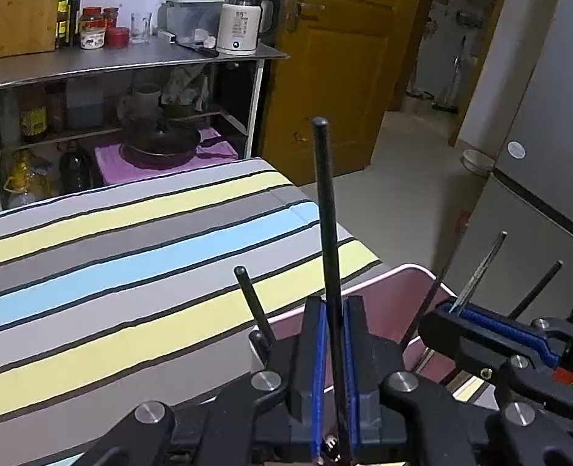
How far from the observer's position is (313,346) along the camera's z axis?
98 mm

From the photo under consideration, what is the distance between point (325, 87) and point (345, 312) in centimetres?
169.9

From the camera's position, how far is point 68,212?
1.549ft

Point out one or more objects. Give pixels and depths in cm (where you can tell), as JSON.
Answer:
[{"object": "pink bin", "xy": [406, 272], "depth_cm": 27.5}, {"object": "black utensil handle", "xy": [326, 223]}]

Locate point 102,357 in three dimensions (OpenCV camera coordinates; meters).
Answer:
(-0.181, 0.121, 0.320)

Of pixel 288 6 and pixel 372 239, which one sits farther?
pixel 372 239

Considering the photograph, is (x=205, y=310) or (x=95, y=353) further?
(x=205, y=310)

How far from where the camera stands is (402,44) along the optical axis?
5.831ft

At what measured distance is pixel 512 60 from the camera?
2.241 meters

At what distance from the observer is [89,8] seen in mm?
1112

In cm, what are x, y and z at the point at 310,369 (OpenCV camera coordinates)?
(0.5, 3.4, 8.9)

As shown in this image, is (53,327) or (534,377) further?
(53,327)

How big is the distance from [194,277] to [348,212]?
1.490 meters

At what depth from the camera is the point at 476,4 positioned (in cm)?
286.1

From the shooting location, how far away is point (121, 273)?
408 millimetres

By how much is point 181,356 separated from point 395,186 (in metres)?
1.989

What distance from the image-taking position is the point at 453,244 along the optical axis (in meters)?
1.766

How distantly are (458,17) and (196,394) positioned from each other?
13.315 feet
